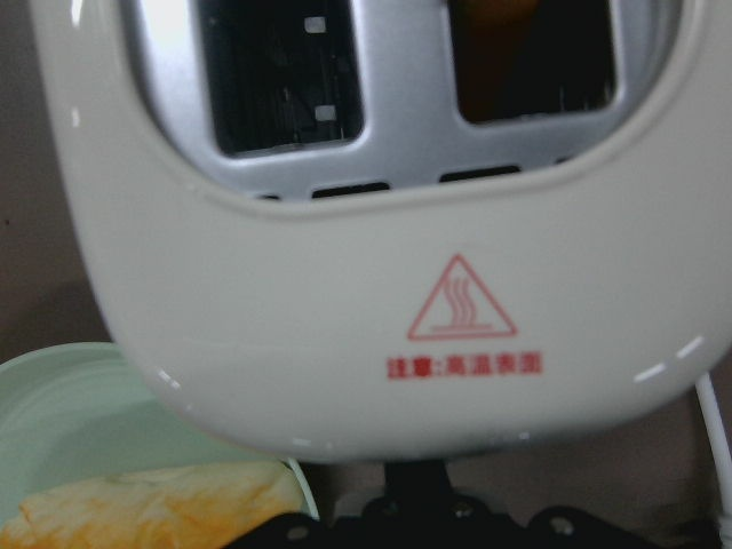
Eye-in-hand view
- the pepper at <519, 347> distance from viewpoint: Pepper not visible.
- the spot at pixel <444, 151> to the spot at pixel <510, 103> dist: 2.1 centimetres.
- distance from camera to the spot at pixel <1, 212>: 25.4 centimetres.
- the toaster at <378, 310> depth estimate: 8.8 centimetres.
